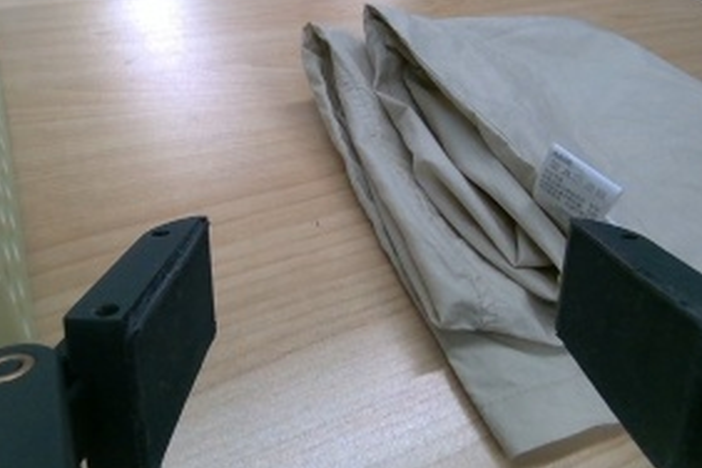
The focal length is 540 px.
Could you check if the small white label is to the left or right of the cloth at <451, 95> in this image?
right
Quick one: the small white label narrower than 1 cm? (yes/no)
no
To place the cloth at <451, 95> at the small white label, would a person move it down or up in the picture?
down
